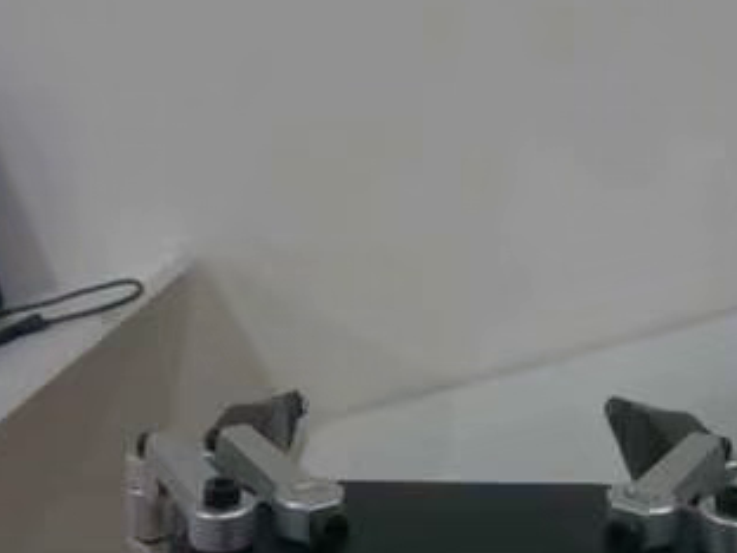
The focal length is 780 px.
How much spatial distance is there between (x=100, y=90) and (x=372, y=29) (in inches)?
10.70

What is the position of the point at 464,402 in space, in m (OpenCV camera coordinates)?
(0.089, 0.115, 0.720)

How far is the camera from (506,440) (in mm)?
638

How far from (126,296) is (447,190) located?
11.63 inches

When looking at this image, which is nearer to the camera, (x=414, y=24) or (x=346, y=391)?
(x=414, y=24)

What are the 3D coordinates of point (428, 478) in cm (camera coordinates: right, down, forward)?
(4.9, 15.9, 62.9)

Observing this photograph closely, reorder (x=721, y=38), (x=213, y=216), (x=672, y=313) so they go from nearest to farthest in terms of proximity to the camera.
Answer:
(x=721, y=38) < (x=672, y=313) < (x=213, y=216)

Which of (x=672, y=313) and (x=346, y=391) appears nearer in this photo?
(x=672, y=313)

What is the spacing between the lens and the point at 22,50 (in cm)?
75.8

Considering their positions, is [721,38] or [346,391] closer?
[721,38]

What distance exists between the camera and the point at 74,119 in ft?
2.520

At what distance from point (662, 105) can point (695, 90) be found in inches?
1.20

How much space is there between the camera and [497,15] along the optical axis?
66.7 centimetres

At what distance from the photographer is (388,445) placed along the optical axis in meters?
0.698

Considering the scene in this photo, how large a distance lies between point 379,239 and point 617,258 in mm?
225

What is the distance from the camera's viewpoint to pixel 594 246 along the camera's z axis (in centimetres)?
71.0

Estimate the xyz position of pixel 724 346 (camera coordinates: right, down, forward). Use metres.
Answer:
(0.306, 0.060, 0.651)

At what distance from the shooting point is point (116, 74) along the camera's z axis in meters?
0.748

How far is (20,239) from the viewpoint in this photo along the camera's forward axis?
0.815m

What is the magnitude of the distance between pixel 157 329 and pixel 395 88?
0.347 meters

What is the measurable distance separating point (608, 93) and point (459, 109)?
13.4 centimetres

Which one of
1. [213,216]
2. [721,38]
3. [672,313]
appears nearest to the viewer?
[721,38]

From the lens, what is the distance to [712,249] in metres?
0.690
